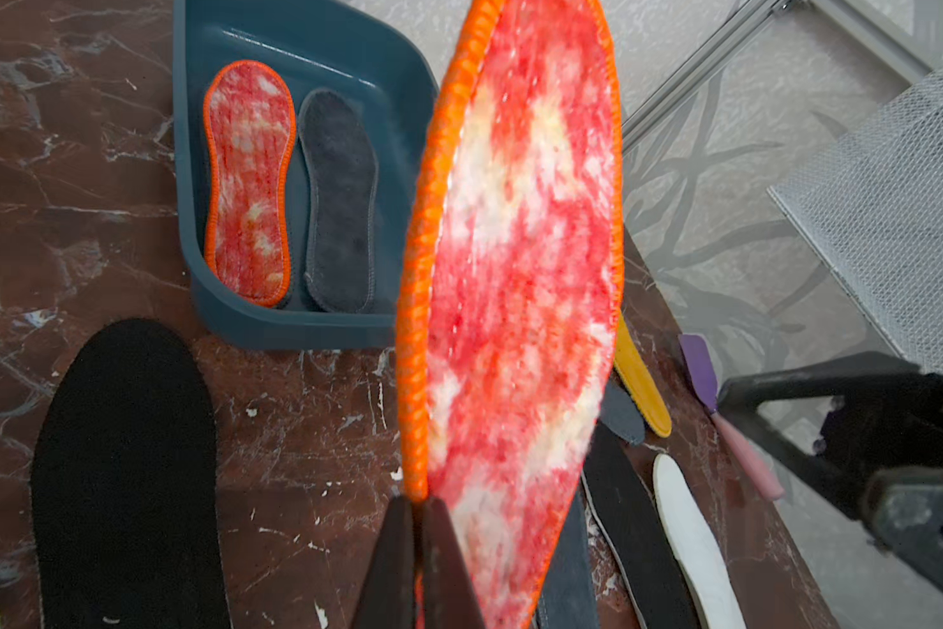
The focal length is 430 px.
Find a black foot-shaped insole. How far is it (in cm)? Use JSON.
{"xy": [340, 158], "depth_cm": 41.3}
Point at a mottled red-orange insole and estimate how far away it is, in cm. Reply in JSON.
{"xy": [246, 104], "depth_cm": 37.1}
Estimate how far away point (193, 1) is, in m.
0.378
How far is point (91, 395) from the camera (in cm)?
22.5
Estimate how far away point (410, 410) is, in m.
0.082
